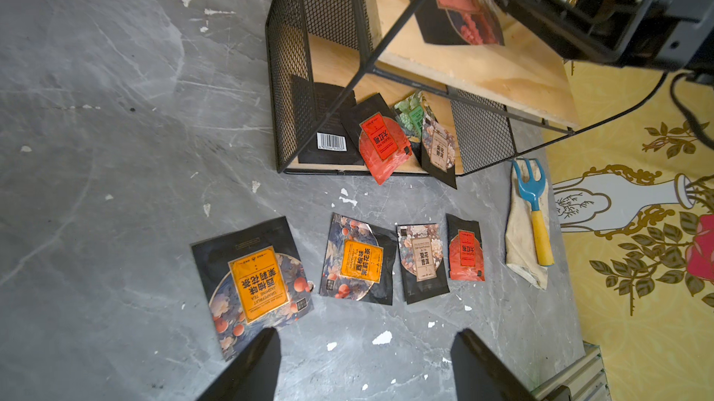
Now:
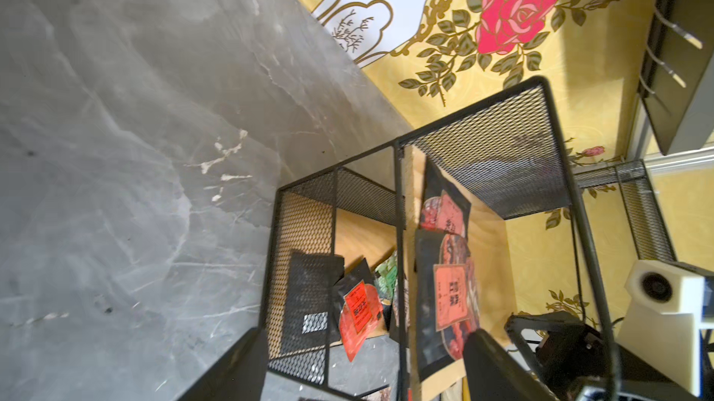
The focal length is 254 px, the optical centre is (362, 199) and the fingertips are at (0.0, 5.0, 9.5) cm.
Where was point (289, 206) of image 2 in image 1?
[278, 36]
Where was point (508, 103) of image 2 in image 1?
out of view
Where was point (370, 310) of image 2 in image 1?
[395, 142]
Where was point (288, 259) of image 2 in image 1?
[289, 83]
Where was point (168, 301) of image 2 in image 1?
[182, 111]
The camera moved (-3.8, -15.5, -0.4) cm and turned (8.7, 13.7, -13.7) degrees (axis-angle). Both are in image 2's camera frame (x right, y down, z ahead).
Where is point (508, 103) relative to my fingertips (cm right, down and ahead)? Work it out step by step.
Match in image 1: out of view, so can't triangulate
Estimated depth ≈ 14.8 cm
Right of the camera ≈ 8.5 cm
Down from the camera ≈ -5.2 cm
Offset = (right, down, depth) − fingertips = (8.5, -5.2, 14.8) − (0.0, 5.0, 9.5) = (8.5, -10.2, 5.3) cm
Would the fingertips close on that exact spot? no
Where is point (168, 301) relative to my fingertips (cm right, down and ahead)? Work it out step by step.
Match in image 1: (182, 111)
Lens distortion: small
Corrected for the turn = (182, 111) rotated by (-8.7, -13.7, 13.7) degrees = (115, 85)
Shift in y = 85 − 301 = -216 px
Pixels from centre = 85 − 199 = -114 px
Depth = (focal length × move down − pixels from centre × move ahead) / shift = (254 × (-15.5) − (-114) × (-0.4)) / (-216) = (-3937 − 45.6) / (-216) = -3982.6 / (-216) = 18.4 cm
Right of the camera ≈ -14.0 cm
Down from the camera ≈ 7.0 cm
Offset = (right, down, depth) − fingertips = (-14.0, 7.0, 18.4) − (0.0, 5.0, 9.5) = (-14.0, 2.0, 8.9) cm
Would the fingertips close on that exact spot? no
